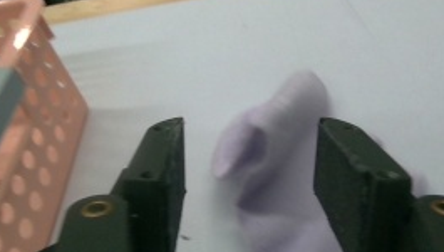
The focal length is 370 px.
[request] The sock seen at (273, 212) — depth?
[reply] About 17.5 cm from the camera.
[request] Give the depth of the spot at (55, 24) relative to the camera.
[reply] Close to 38.5 cm.
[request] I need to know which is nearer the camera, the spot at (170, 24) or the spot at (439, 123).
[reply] Looks like the spot at (439, 123).
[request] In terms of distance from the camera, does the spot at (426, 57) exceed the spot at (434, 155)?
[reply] Yes.
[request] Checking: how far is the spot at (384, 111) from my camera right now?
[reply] 20.4 cm or so.
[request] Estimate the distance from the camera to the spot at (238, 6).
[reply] I'd estimate 30.6 cm.
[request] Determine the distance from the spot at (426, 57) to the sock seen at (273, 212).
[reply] Straight line: 13.8 cm.
